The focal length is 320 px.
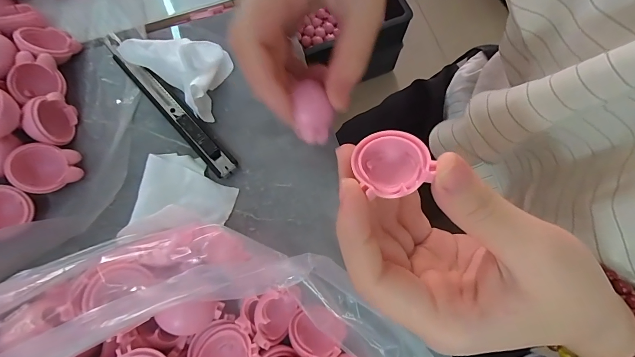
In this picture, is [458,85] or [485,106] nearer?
[485,106]

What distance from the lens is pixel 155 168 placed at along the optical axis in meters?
0.197

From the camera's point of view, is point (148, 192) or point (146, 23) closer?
point (148, 192)

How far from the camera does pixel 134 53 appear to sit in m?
0.210

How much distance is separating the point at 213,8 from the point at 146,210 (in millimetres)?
156

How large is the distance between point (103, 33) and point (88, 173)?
4.26 inches

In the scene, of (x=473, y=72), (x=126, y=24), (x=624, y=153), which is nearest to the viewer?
(x=624, y=153)

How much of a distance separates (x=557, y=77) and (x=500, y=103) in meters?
0.031

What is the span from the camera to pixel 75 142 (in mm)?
207

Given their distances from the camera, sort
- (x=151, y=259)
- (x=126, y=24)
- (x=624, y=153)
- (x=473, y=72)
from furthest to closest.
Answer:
1. (x=473, y=72)
2. (x=126, y=24)
3. (x=624, y=153)
4. (x=151, y=259)

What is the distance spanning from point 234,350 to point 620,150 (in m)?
0.246

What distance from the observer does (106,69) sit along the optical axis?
0.739 feet

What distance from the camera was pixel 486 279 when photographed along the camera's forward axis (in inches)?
5.18

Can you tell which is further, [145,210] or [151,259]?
[145,210]

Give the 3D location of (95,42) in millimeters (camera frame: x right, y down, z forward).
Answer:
(-159, -97, 232)

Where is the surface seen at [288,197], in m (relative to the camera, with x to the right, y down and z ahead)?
(-0.018, 0.012, 0.202)

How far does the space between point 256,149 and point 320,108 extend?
2.29 inches

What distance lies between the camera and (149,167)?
0.197 metres

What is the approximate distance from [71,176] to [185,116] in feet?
0.248

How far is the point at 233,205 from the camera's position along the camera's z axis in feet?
0.654

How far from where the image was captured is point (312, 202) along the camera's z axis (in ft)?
0.664

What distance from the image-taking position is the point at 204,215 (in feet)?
0.643

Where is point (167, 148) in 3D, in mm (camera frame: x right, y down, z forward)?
(-97, -20, 210)
